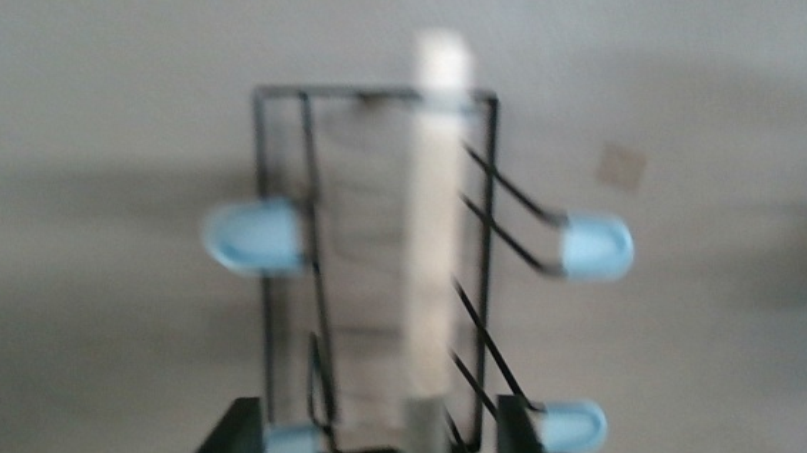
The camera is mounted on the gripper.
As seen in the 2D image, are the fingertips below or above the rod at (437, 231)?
Below.
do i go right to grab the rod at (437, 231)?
Yes
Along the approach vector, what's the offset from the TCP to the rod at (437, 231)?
Approx. 13.9 cm.
